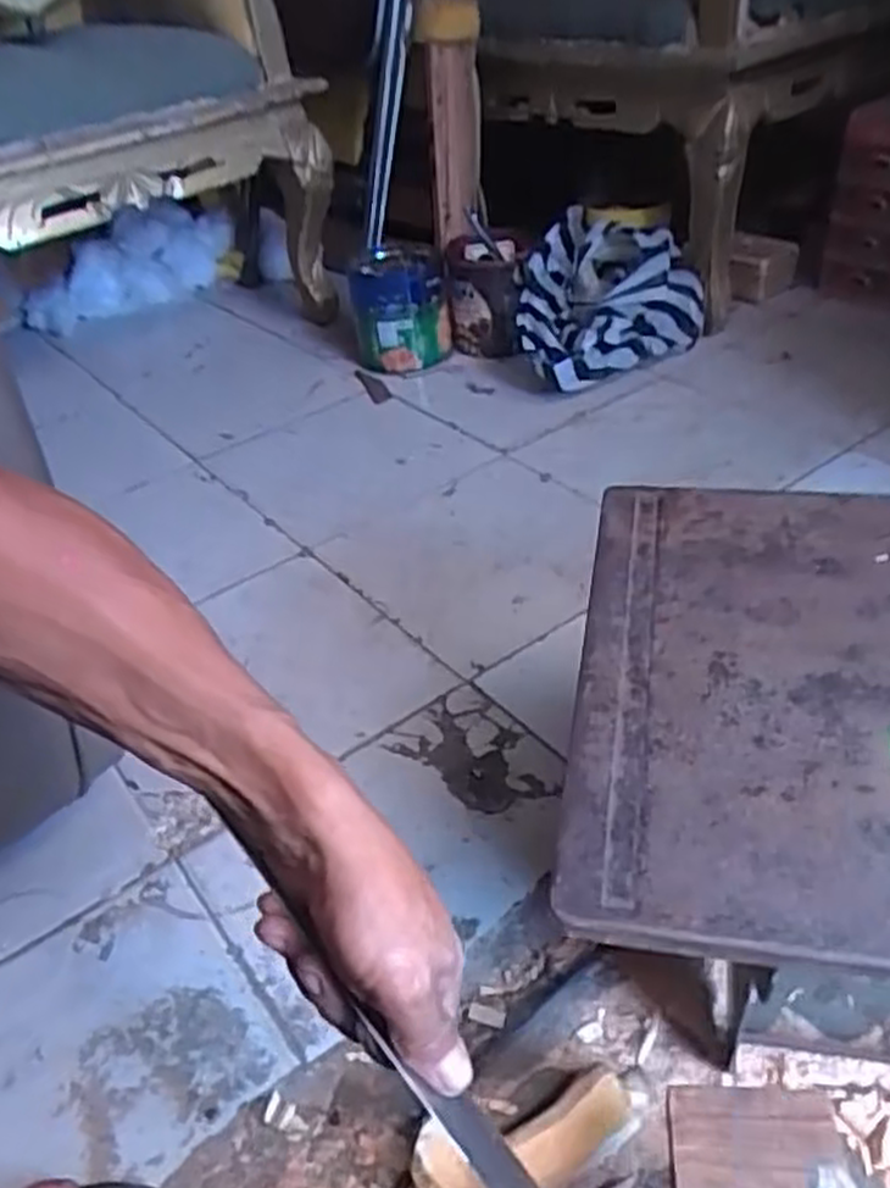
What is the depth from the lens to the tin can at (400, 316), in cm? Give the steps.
Edge pixels: (400, 243), (400, 374)
Real size across the view ≈ 20.4 cm
Apparent size = 374 − 243 = 131 px
Focal length ≈ 900 px
Depth = focal length × real size / apparent size = 900 × 20.4 / 131 = 140.2 cm
